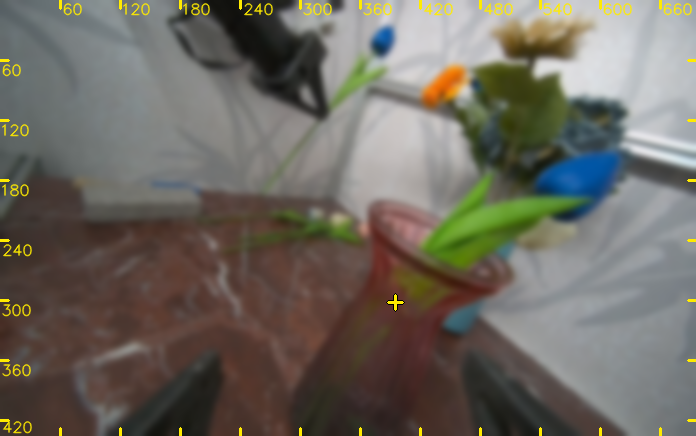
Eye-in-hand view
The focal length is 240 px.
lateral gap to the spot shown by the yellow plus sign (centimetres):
right 3.8
